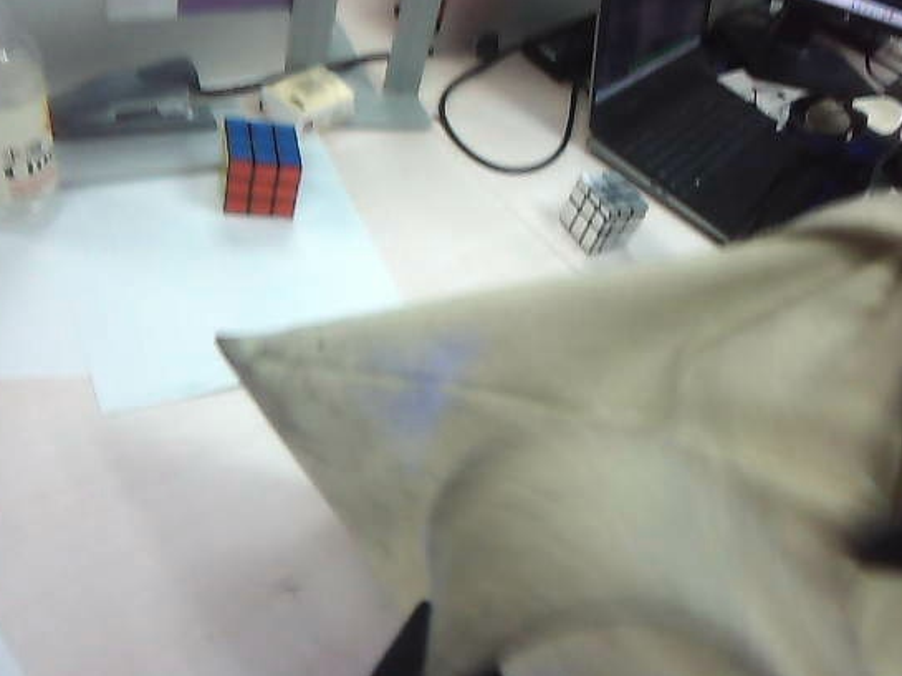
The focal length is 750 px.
Input: From the camera's view, which side of the grey bracket should you push, right or left, to slide it toward the puzzle cube located at column 606, row 209?
Output: left
Input: If I put my fingers on the right side of the puzzle cube located at column 606, row 209, from the camera's view, are they between the puzzle cube located at column 606, row 209 and the grey bracket?
Output: no
